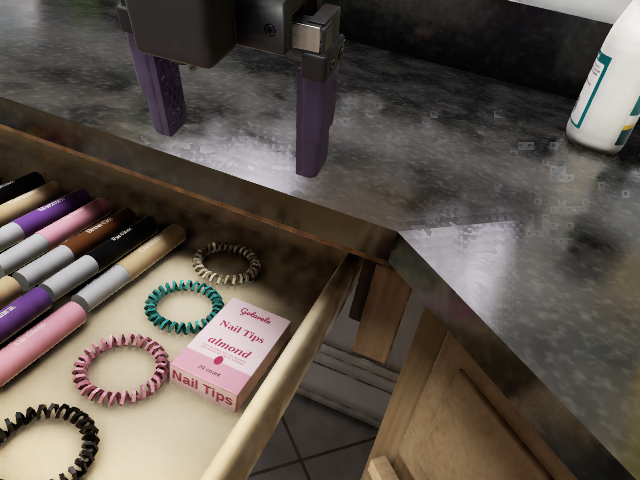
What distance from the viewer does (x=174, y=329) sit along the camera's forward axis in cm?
37.2

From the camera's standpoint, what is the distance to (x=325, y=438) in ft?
3.54

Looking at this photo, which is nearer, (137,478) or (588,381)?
(588,381)

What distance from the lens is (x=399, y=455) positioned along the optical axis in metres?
0.42

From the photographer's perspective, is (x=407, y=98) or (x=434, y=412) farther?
(x=407, y=98)

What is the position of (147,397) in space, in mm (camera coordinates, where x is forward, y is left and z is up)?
(319, 108, -99)

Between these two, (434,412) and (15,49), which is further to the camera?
(15,49)

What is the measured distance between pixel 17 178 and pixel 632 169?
580 mm

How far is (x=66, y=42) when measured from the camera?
0.51m

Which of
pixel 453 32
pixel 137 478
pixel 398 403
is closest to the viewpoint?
pixel 137 478

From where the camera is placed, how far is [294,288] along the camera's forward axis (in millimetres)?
438

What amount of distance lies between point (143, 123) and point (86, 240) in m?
0.12

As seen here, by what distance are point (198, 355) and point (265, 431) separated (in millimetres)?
71

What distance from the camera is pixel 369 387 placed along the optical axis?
1089 millimetres

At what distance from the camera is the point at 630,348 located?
0.25 meters

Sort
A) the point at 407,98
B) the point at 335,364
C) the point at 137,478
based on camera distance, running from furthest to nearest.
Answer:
the point at 335,364 → the point at 407,98 → the point at 137,478

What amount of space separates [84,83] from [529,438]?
1.353 feet

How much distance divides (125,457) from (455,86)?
555 mm

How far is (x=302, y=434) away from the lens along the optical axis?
3.536ft

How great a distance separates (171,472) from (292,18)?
24.1 cm

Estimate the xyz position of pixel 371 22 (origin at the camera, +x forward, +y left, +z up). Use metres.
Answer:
(0.751, -0.076, 0.321)

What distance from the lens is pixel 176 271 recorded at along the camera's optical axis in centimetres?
42.9

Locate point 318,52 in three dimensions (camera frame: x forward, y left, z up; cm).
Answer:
(19.2, 0.1, 7.1)
